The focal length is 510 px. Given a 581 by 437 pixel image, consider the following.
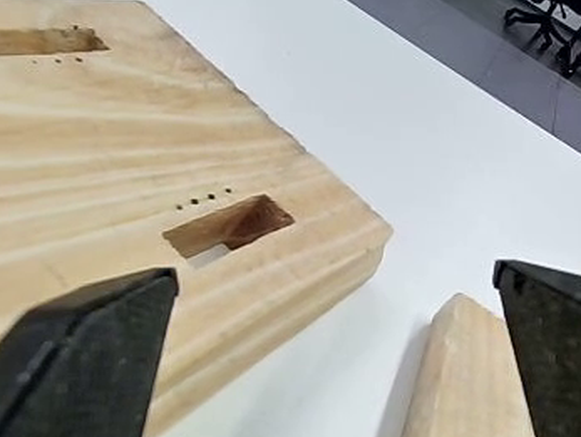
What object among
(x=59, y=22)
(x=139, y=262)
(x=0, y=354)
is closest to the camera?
(x=0, y=354)

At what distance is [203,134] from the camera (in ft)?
0.577

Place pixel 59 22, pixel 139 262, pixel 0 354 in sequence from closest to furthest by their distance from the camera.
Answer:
1. pixel 0 354
2. pixel 139 262
3. pixel 59 22

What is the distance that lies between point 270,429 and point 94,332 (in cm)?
7.9

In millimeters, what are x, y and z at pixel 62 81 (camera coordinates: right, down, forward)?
(-69, -43, 168)

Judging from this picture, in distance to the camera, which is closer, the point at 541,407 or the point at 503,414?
the point at 541,407

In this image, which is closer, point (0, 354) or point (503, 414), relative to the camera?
point (0, 354)

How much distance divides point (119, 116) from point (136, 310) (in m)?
0.098

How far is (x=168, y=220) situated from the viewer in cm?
14.3

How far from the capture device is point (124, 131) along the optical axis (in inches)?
6.41

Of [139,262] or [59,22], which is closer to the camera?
[139,262]

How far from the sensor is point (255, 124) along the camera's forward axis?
7.51 inches

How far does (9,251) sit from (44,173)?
0.027m

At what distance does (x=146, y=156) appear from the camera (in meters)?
0.159

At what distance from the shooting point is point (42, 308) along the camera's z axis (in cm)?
7.9

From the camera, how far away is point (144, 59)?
0.630ft

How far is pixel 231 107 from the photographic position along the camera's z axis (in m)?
0.193

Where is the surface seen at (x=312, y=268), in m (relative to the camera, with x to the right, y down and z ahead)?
(0.007, 0.015, 0.149)

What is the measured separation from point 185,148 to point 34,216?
51 millimetres

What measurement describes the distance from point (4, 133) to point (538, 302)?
138 millimetres

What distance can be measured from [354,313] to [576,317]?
0.114 m

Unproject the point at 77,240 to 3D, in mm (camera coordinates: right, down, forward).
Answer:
(-50, 5, 129)

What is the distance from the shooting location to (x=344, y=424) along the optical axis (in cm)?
14.5
